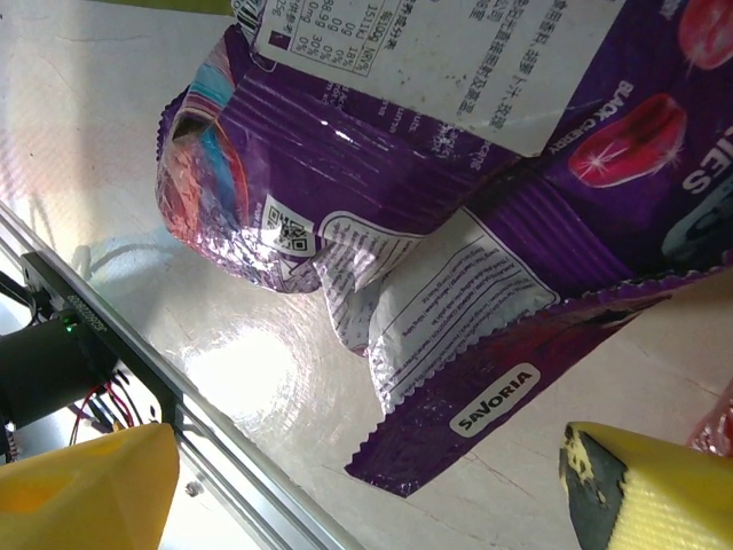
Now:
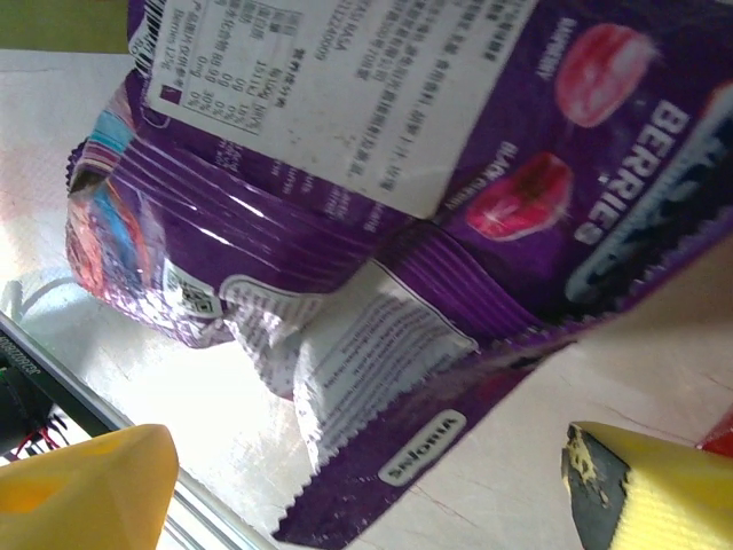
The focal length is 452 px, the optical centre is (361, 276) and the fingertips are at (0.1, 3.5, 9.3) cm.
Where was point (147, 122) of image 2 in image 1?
[257, 65]
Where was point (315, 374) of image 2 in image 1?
[394, 322]
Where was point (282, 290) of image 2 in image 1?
[382, 227]
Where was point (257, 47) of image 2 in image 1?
out of view
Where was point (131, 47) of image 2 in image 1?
[233, 2]
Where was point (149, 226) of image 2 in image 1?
[254, 164]
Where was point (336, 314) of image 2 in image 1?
[419, 264]
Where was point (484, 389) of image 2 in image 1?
[564, 344]
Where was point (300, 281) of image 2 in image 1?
[401, 218]
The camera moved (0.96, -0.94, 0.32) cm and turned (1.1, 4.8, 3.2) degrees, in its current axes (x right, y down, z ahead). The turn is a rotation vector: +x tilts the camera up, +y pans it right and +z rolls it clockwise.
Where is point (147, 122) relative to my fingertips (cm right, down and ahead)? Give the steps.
In image 1: (257, 65)
Lens distortion: small
Corrected for the turn = (257, 65) rotated by (-1.1, -4.8, -3.2) degrees = (206, 78)
Parallax in x = 206 - 147 = 59 px
Pixels from centre = 206 - 361 = -155 px
Depth = (focal length * move right - pixels from centre * move ahead) / parallax = (452 * 0.96 - (-155) * 0.32) / 59 = (433.92 - (-49.6)) / 59 = 483.52 / 59 = 8.2 cm
Right of the camera = (x - centre x) * depth / focal length = (147 - 361) * 8.2 / 452 = -3.9 cm
Down from the camera = (y - centre y) * depth / focal length = (122 - 276) * 8.2 / 452 = -2.8 cm
Offset = (right, down, depth) - fingertips = (-3.9, -2.8, 8.2) - (0.1, 3.5, 9.3) = (-4.0, -6.3, -1.1) cm
Between the fingers? no
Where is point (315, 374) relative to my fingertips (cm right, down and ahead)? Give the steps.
In image 1: (394, 322)
Lens distortion: small
Corrected for the turn = (394, 322) rotated by (-1.1, -4.8, -3.2) degrees = (359, 330)
Parallax in x = 359 - 315 = 44 px
Pixels from centre = 359 - 361 = -2 px
Depth = (focal length * move right - pixels from centre * move ahead) / parallax = (452 * 0.96 - (-2) * 0.32) / 44 = (433.92 - (-0.64)) / 44 = 434.56 / 44 = 9.9 cm
Right of the camera = (x - centre x) * depth / focal length = (315 - 361) * 9.9 / 452 = -1.0 cm
Down from the camera = (y - centre y) * depth / focal length = (374 - 276) * 9.9 / 452 = 2.1 cm
Offset = (right, down, depth) - fingertips = (-1.0, 2.1, 9.9) - (0.1, 3.5, 9.3) = (-1.1, -1.4, 0.6) cm
Between the fingers? maybe
